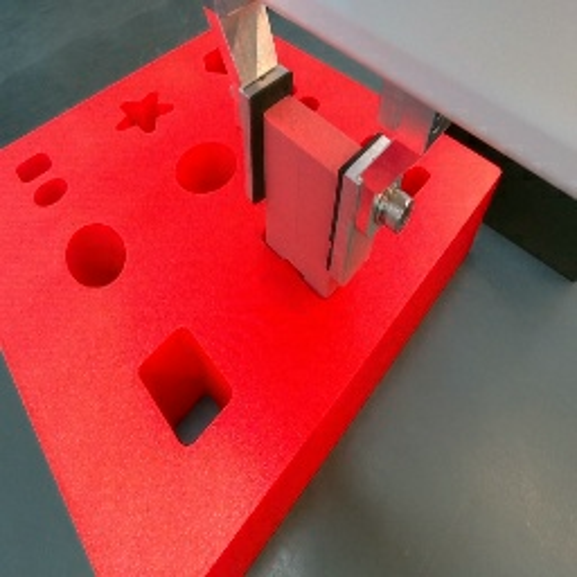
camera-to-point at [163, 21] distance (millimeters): 350
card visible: no
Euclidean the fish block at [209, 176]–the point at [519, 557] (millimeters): fish block not found
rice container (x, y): not visible
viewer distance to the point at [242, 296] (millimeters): 157
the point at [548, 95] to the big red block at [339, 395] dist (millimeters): 96
